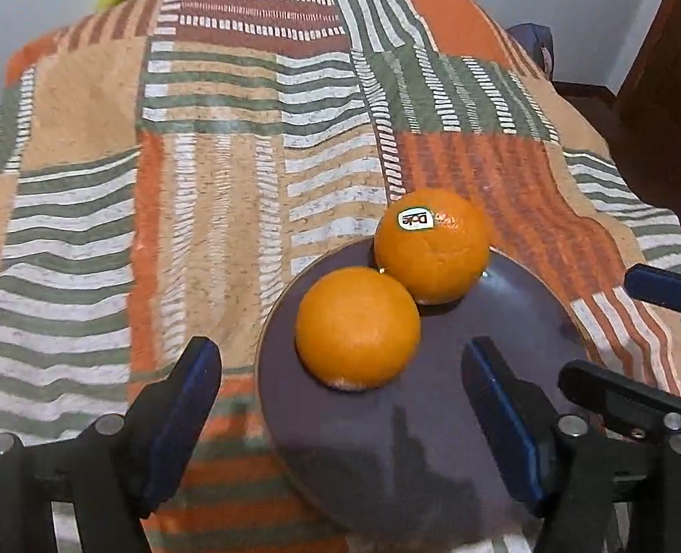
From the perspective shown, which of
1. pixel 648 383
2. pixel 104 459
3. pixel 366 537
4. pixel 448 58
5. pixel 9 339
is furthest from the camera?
pixel 448 58

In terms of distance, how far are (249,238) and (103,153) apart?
14.8 cm

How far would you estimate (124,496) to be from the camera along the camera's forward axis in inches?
2.32

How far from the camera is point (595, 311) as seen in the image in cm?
25.3

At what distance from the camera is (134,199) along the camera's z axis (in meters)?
0.261

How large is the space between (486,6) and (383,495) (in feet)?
4.995

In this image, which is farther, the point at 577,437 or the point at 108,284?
the point at 108,284

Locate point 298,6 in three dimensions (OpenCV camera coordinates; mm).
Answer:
(-47, -298, 382)

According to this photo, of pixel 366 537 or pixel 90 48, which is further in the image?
pixel 90 48

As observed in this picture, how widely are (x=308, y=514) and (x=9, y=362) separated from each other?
0.648ft

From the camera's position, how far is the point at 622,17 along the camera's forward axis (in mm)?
1295

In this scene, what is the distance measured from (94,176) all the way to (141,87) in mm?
85

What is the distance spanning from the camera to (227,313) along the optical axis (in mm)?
233

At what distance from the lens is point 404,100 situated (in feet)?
1.115

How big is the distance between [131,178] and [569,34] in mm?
1847

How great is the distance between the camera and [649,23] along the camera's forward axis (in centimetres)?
124.6

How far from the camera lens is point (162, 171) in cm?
27.9

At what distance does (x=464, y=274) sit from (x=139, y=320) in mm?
193

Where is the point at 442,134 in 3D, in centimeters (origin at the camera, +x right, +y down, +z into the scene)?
(8.9, -12.2, 33.2)

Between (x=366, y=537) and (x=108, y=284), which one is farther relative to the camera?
(x=108, y=284)

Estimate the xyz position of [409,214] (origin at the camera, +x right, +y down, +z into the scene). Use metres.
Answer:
(0.038, -0.034, 0.222)

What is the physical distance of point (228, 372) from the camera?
21.7 cm

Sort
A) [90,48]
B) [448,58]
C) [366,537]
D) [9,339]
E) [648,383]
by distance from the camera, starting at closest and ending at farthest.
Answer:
[366,537] < [9,339] < [648,383] < [90,48] < [448,58]
